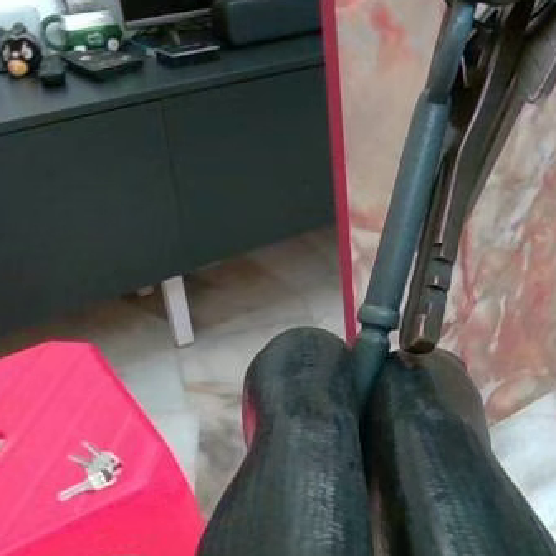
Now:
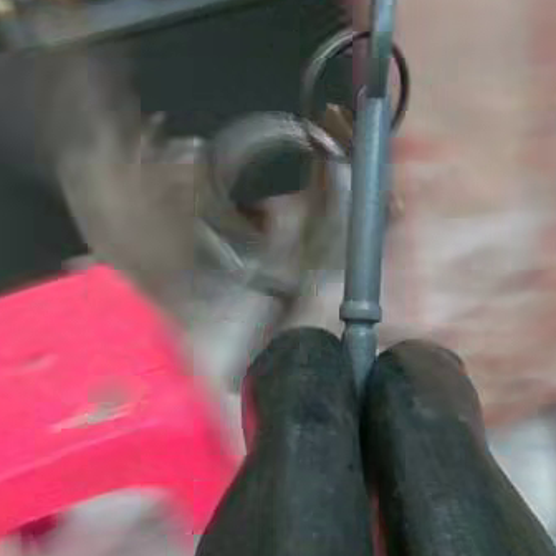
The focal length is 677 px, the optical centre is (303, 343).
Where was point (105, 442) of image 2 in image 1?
[85, 517]
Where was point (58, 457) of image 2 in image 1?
[37, 539]
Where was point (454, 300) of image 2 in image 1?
hidden
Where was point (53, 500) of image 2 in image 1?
out of view
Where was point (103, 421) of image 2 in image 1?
[80, 495]
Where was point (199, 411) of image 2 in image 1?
[177, 473]
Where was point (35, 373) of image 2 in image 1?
out of view
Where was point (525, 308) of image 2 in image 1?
hidden
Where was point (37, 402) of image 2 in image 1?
out of view
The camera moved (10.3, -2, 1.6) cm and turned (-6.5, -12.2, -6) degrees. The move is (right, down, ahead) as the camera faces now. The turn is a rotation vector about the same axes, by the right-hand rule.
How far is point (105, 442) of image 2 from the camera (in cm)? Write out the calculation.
Match in image 1: (85, 517)
Lens distortion: small
Corrected for the turn = (85, 517) rotated by (6.5, 12.2, 6) degrees = (227, 416)
Disparity in x = 227 - 105 = 122 px
Pixels from centre = 227 - 303 = -76 px
Depth = (focal length · move right - pixels from centre · move ahead) / disparity = (677 · 10.3 - (-76) · 1.6) / 122 = (6973.1 - (-121.6)) / 122 = 7094.7 / 122 = 58.2 cm
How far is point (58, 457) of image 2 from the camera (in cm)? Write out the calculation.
Match in image 1: (37, 539)
Lens distortion: small
Corrected for the turn = (37, 539) rotated by (6.5, 12.2, 6) degrees = (183, 430)
Disparity in x = 183 - 58 = 125 px
Pixels from centre = 183 - 303 = -120 px
Depth = (focal length · move right - pixels from centre · move ahead) / disparity = (677 · 10.3 - (-120) · 1.6) / 125 = (6973.1 - (-192)) / 125 = 7165.1 / 125 = 57.3 cm
